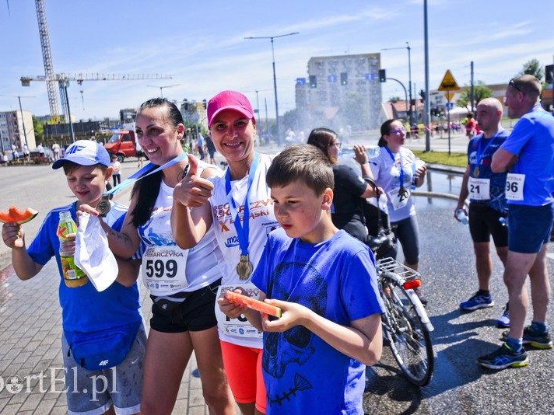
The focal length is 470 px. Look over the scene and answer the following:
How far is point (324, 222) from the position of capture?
1.86 meters

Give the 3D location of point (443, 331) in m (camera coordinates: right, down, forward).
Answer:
(1.62, 1.21, 4.52)

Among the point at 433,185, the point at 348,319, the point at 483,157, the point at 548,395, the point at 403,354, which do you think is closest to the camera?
the point at 348,319

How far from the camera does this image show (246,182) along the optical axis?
240cm

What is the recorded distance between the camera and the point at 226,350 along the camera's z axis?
239cm

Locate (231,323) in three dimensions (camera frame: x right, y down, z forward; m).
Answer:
(-0.23, 0.58, 2.31)

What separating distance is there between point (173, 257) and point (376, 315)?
1.24 m

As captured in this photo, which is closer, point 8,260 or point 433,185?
point 8,260

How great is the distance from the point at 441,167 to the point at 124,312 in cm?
1741

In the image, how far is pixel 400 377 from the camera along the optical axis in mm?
3850

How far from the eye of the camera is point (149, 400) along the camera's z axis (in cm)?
249

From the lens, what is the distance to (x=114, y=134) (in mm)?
39312

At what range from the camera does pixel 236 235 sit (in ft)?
7.75

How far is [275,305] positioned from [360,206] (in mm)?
2676

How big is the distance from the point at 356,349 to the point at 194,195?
3.18 feet

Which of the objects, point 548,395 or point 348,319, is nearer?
point 348,319

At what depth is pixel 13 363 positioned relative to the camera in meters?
4.50

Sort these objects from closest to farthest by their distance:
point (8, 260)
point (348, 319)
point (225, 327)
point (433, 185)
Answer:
point (348, 319)
point (225, 327)
point (8, 260)
point (433, 185)

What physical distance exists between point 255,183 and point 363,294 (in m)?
0.92

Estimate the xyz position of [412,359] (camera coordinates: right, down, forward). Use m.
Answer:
(1.10, 1.23, 3.77)

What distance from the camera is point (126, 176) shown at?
22.9 metres

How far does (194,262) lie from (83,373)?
82 cm
